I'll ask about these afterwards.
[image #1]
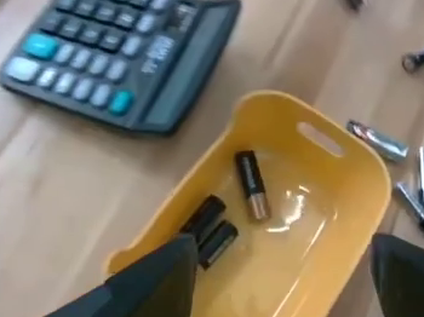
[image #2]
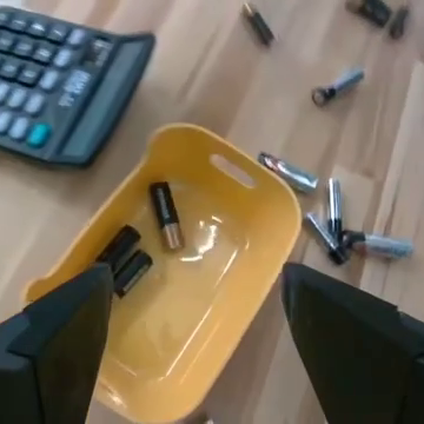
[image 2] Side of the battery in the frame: right.
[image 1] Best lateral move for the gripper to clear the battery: left.
